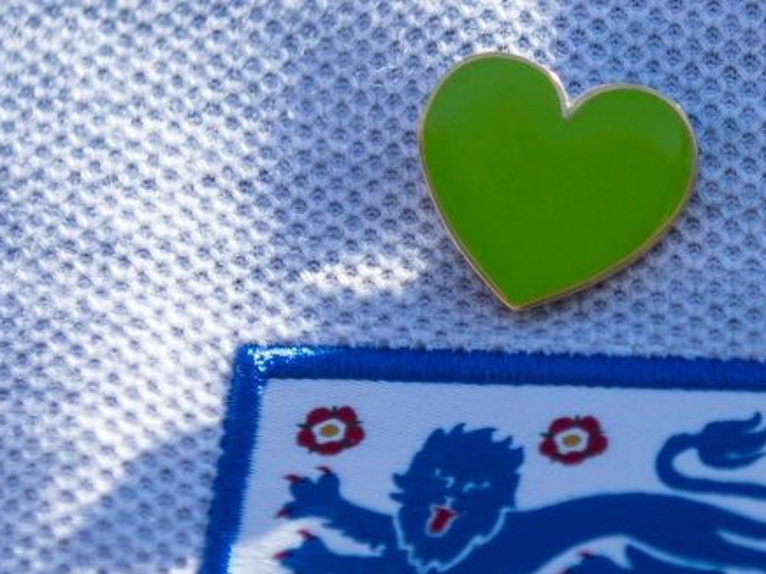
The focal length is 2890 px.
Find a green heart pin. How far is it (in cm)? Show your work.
Position in the image: (552, 172)
Opposite edges: (422, 148), (686, 200)
Size in the image = √((686 - 422)² + (200 - 148)²) = 269 px
Physical size ≈ 2.6 cm
Depth = focal length × physical size / size in the image = 2890 × 2.6 / 269 = 27.9 cm
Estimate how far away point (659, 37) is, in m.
0.291
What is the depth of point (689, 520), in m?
0.267
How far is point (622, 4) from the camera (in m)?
0.292
